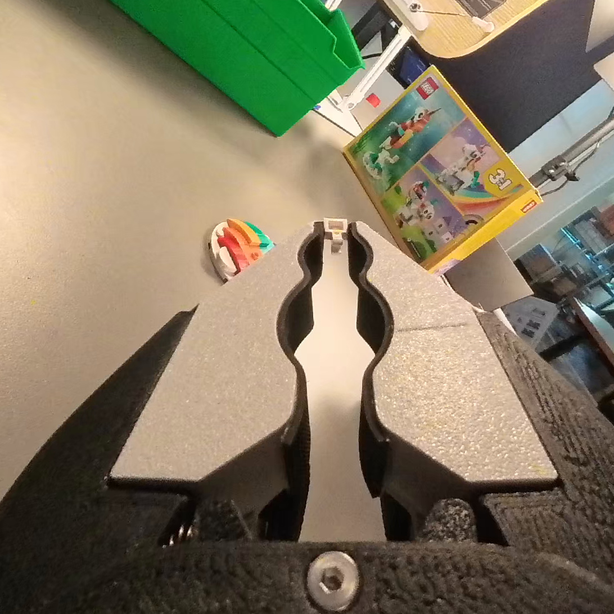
Which object lies further away from the lens, the spot at (522, 152) or the spot at (169, 305)?
(A) the spot at (522, 152)
(B) the spot at (169, 305)
(A) the spot at (522, 152)
